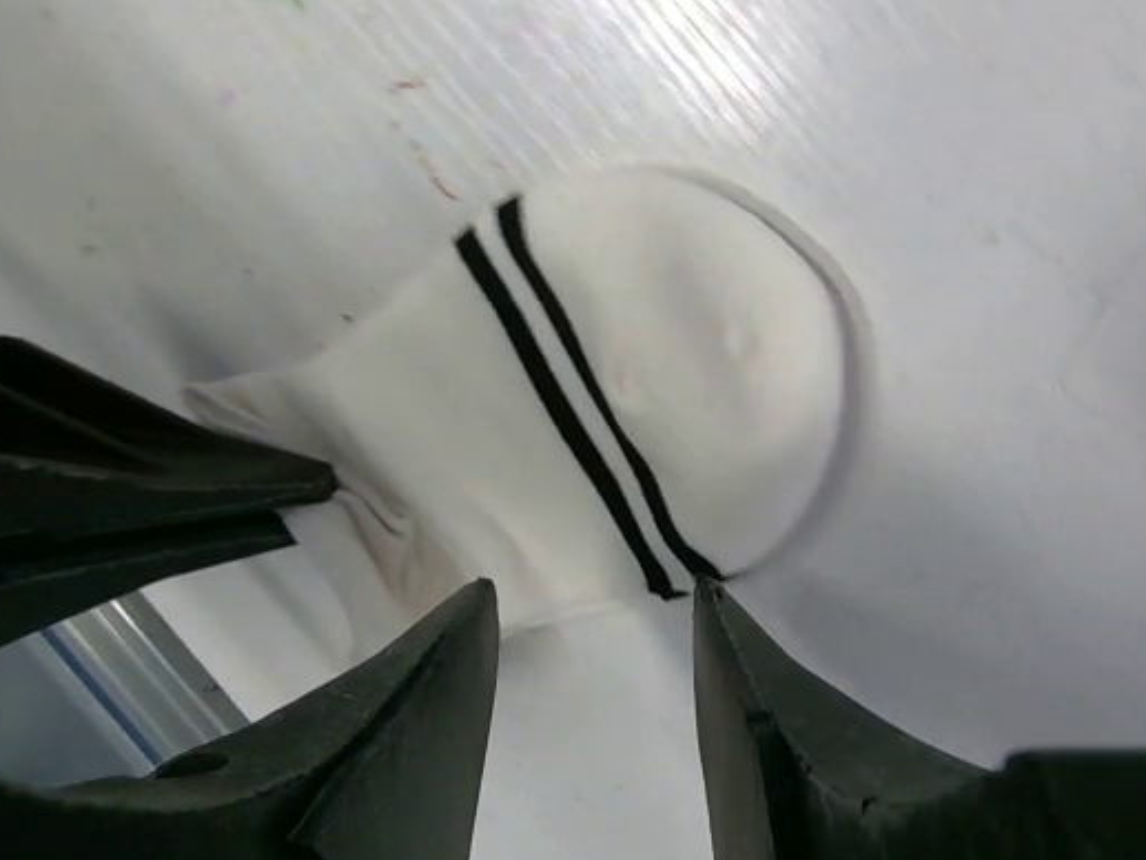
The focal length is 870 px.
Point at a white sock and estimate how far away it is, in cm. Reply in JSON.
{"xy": [588, 417], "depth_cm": 17.4}
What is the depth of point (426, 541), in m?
0.213
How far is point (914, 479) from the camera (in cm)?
14.6
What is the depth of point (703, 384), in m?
0.158
